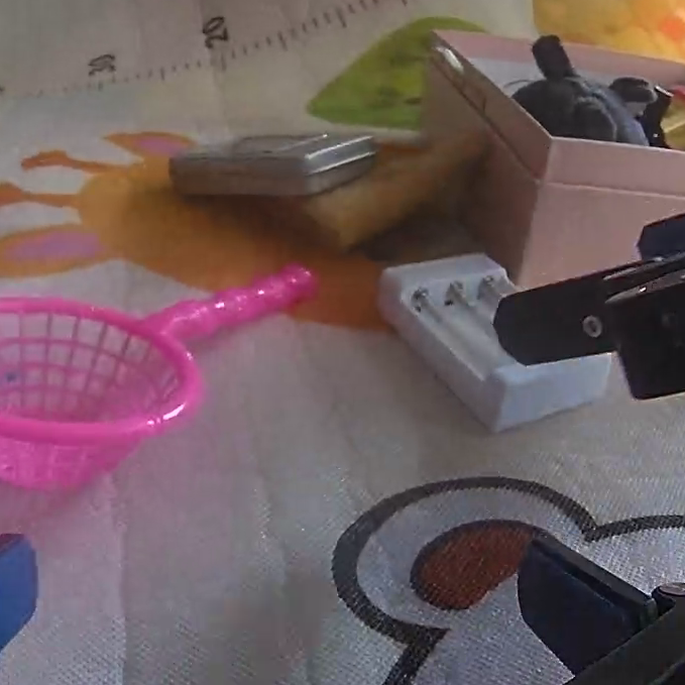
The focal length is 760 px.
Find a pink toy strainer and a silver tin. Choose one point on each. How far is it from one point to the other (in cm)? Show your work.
Pink toy strainer: at (49, 379), depth ≈ 22.8 cm
Silver tin: at (272, 162), depth ≈ 31.0 cm
Offset across the image ≈ 11.2 cm
Depth offset = 31.0 - 22.8 = 8.2 cm
Straight-line distance = √(offset across the image² + depth offset²) = √(11.2² + 8.2²) = 13.9 cm
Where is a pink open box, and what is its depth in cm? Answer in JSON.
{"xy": [605, 178], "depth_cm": 25.4}
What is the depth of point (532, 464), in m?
0.213
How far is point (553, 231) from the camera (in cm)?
26.6
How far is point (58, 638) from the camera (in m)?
0.159
